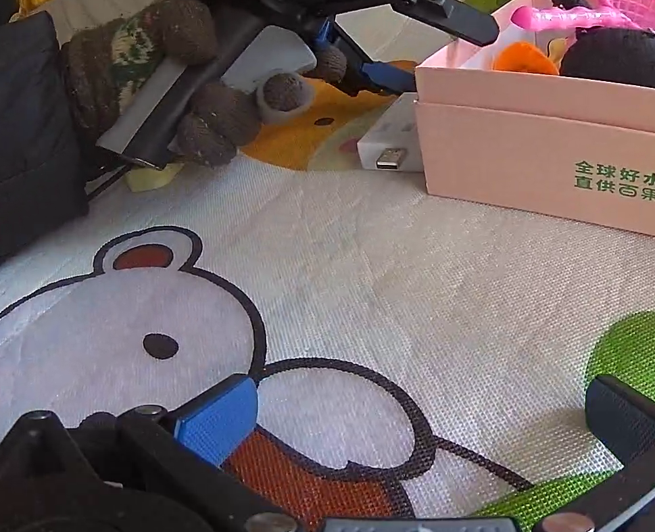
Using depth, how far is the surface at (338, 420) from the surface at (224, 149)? I get 16.5 centimeters.
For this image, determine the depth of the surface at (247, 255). 24.7 centimeters, roughly.
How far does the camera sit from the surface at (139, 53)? It's roughly 25.2 centimeters from the lens.
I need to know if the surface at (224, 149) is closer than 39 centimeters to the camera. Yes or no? yes
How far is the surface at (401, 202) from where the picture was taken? It's roughly 25.1 centimeters from the lens.
